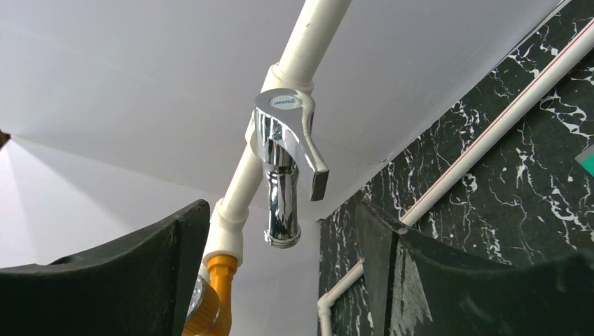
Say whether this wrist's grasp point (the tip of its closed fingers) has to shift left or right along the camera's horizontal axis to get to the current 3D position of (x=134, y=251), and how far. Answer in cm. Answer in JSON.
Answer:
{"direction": "left", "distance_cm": 3.8}

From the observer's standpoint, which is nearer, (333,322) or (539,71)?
(539,71)

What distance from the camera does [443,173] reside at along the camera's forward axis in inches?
22.68

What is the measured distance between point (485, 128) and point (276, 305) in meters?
0.70

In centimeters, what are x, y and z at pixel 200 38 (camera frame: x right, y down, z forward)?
(-18.3, -24.9, 56.9)

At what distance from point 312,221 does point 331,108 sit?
52.1 cm

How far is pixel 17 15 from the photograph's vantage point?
22.00 inches

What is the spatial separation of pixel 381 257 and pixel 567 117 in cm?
45.1

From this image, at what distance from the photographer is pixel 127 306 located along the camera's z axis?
0.253 feet

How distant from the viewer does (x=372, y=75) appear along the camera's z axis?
1.962 feet

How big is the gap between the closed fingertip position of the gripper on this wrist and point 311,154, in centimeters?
4.3

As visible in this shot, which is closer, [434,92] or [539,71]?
[539,71]

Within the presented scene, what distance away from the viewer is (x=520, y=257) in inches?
15.66

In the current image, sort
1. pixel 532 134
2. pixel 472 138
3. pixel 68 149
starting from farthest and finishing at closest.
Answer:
pixel 68 149 → pixel 472 138 → pixel 532 134

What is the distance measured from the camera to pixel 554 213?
377mm

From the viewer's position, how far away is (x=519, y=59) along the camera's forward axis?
0.50 metres

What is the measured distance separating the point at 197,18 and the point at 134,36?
0.456 feet

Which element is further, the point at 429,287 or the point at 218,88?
the point at 218,88

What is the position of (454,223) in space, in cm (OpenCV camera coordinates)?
(26.8, 9.0, 51.7)

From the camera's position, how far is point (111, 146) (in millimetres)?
847

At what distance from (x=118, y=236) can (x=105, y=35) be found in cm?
51.9

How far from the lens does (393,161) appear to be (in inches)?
29.44

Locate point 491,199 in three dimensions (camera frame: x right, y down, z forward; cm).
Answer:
(29.9, 4.3, 46.4)

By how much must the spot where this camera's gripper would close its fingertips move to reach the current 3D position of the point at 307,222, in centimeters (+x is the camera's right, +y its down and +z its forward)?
(4.4, 16.7, 93.1)

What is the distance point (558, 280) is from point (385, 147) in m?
0.73

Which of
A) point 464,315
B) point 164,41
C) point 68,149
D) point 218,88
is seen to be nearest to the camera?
point 464,315

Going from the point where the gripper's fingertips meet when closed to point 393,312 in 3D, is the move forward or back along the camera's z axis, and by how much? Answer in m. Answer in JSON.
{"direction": "back", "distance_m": 0.055}
